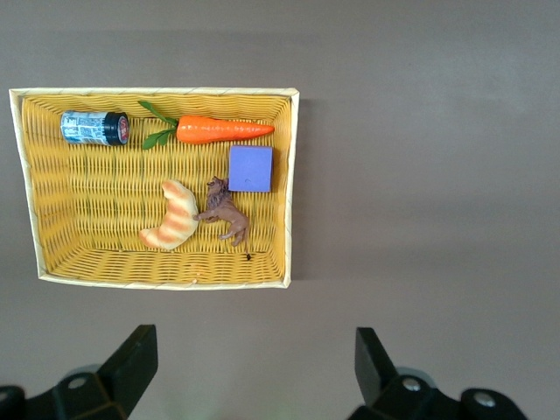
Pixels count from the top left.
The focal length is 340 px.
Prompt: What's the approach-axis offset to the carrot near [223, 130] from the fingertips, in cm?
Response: roughly 35.7cm

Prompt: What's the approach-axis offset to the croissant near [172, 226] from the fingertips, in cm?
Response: roughly 36.3cm

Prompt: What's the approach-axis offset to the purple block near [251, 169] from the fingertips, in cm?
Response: roughly 33.1cm

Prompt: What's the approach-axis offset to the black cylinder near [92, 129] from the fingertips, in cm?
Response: roughly 33.3cm

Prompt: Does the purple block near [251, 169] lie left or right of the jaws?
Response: left

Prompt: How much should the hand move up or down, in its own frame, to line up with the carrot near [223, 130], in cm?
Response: up by 13.9cm

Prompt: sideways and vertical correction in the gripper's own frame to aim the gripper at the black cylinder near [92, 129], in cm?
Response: left by 25.5cm and up by 13.9cm

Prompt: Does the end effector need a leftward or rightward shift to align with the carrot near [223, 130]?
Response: left

